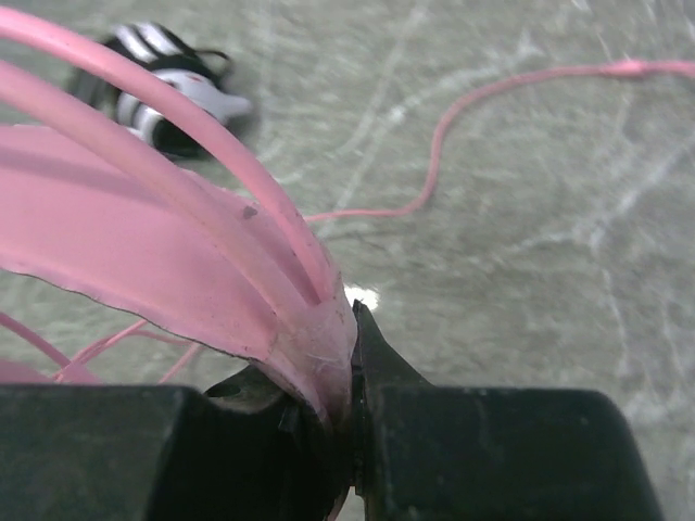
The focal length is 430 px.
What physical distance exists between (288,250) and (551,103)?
1.276 feet

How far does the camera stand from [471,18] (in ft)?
1.435

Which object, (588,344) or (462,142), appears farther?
(462,142)

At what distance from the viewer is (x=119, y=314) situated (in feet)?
1.448

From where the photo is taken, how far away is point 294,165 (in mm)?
439

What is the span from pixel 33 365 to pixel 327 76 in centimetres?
44.0

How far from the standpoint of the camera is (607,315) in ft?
1.122

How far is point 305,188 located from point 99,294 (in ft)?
1.193

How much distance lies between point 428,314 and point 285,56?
0.327 m

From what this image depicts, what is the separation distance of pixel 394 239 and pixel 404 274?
0.034 m

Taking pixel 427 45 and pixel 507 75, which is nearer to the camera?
pixel 507 75

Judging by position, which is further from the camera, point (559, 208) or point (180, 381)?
point (180, 381)

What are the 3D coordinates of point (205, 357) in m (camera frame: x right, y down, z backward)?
(-0.144, 0.095, -0.408)

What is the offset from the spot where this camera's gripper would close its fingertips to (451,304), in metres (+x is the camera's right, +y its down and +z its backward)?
(0.088, 0.022, -0.222)

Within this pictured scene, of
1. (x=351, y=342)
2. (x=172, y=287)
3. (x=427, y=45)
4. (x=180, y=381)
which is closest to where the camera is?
(x=172, y=287)

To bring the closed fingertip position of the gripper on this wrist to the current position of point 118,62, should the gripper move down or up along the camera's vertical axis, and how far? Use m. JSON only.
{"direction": "up", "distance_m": 0.053}

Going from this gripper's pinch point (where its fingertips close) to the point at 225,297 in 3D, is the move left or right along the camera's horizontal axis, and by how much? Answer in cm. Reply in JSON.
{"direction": "left", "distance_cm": 1.9}

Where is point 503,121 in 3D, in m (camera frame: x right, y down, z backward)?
(0.140, -0.130, -0.403)

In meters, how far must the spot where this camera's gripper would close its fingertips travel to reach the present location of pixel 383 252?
0.250

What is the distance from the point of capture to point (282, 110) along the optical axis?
0.460 meters

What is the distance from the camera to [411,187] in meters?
0.406

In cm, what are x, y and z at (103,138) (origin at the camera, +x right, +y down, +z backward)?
(-4.2, -2.0, -7.1)

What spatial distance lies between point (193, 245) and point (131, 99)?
37.7 cm

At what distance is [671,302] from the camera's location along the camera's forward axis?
334 mm

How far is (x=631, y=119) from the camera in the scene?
0.377 metres

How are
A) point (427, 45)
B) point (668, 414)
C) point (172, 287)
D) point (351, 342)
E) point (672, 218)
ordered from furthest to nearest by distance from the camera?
point (427, 45)
point (672, 218)
point (668, 414)
point (351, 342)
point (172, 287)

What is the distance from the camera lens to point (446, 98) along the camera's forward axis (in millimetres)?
421
